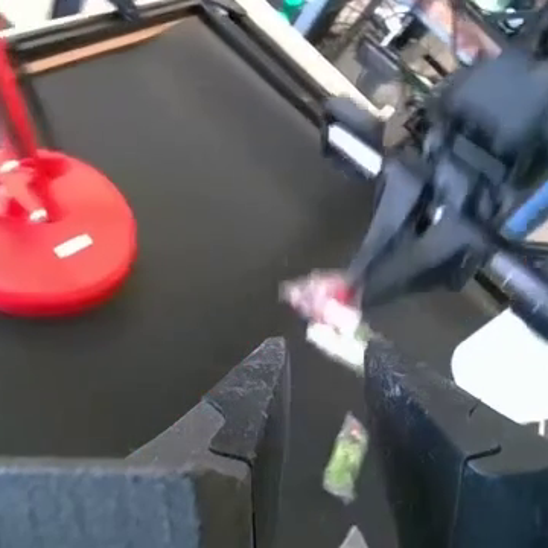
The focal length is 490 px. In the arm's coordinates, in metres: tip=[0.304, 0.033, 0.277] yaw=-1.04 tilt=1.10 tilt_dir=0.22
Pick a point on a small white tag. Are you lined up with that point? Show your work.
Small white tag: at (78, 242)
Going straight down, the gripper lands: below the image
Offset right in the image ≈ -0.054 m
Offset up in the image ≈ 0.209 m
Image right, in the arm's axes = (cos(yaw), sin(yaw)) = (cos(-1.04), sin(-1.04)) = (0.506, -0.862)
Image up, in the arm's axes = (-sin(yaw), cos(yaw)) = (0.862, 0.506)
Move = offset right × image right + offset up × image up = -0.054 × (0.506, -0.862) + 0.209 × (0.862, 0.506) = (0.153, 0.152) m
Target = tip + move = (0.304, 0.033) + (0.153, 0.152) = (0.457, 0.185) m
Distance to move = √(0.153² + 0.152²) = 0.216 m
Lined up (within 0.02 m)? 0.216 ≥ 0.02, so no
